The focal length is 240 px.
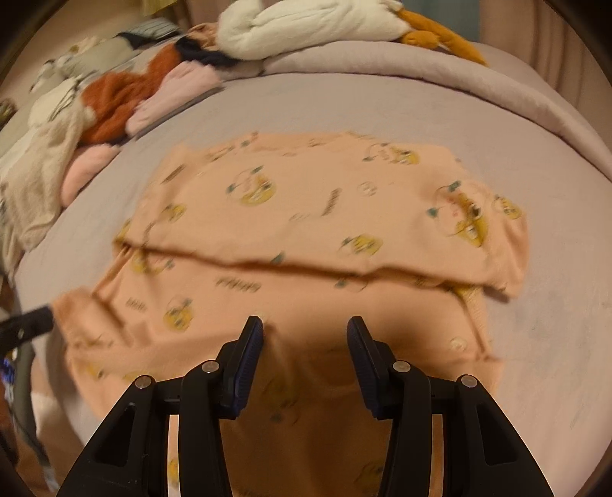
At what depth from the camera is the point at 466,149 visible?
195 mm

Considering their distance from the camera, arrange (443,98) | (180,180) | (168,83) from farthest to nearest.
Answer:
(168,83) > (443,98) > (180,180)

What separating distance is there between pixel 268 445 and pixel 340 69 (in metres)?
0.58

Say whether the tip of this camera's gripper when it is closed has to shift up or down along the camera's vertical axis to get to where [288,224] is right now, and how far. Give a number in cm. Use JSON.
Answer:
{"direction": "up", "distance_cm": 6.2}

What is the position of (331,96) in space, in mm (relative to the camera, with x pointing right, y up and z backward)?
(41, 260, -299)

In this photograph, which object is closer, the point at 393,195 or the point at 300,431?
the point at 300,431

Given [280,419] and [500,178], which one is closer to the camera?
[280,419]

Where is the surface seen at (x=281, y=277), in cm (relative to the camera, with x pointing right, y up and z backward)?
(-1.4, -0.8, -13.9)

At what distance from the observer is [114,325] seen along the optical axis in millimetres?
132

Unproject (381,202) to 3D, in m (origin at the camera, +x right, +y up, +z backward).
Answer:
(0.052, 0.043, -0.155)

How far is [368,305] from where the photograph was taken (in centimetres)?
12.3

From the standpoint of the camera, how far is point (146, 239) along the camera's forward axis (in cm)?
14.9

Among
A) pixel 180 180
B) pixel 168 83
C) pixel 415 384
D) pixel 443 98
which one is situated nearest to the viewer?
pixel 415 384

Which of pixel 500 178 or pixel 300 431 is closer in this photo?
pixel 300 431

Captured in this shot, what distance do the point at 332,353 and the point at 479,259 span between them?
0.10m

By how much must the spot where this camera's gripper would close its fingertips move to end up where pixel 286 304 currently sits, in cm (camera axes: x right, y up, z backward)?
(-1.2, 1.4, -0.1)

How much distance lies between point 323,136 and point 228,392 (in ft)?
0.77

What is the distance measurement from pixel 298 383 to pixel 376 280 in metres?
0.07

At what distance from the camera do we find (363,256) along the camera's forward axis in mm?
128

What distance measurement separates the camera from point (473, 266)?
112 mm

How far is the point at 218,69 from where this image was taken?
1.434 ft

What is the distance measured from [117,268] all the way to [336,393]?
0.20 m

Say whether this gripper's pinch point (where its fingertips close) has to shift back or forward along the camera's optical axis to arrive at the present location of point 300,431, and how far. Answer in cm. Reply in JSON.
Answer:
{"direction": "back", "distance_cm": 3.6}

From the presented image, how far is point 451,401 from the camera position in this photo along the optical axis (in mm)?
61

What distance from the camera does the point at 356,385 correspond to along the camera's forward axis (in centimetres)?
10.3

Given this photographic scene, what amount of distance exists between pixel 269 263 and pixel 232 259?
0.03m

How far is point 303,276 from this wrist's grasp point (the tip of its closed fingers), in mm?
30
